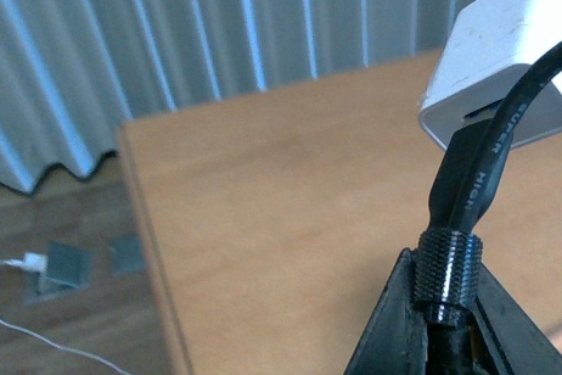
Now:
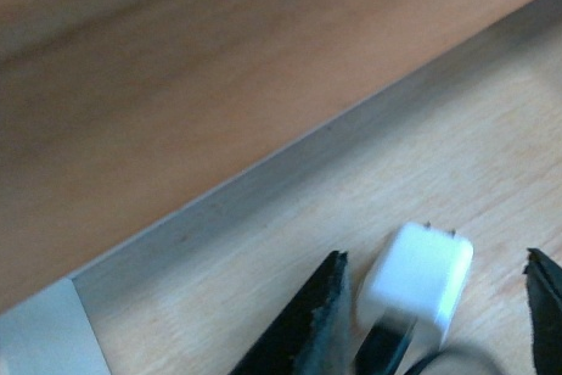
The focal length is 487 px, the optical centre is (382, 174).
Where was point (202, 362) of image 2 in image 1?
out of view
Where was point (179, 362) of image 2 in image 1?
out of view
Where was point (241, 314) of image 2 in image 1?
out of view
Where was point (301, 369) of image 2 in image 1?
on the gripper
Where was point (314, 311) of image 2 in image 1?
on the gripper
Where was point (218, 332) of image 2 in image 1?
out of view
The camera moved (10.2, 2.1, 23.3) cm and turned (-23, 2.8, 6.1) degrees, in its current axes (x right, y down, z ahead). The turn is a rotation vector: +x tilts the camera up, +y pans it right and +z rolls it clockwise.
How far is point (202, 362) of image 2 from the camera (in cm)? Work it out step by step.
In image 1: out of view, so can't triangulate
Depth by eye ~ 21.7 cm
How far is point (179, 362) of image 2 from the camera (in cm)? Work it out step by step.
In image 1: out of view, so can't triangulate
Depth by eye ~ 21.7 cm
